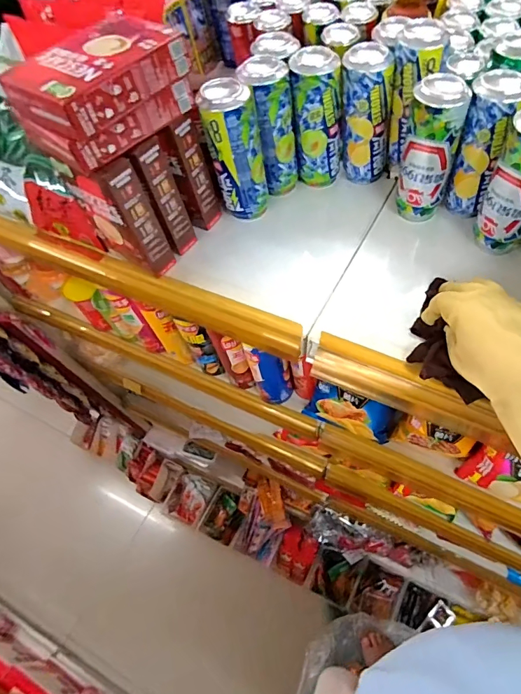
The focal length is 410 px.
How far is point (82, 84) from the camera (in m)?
0.388
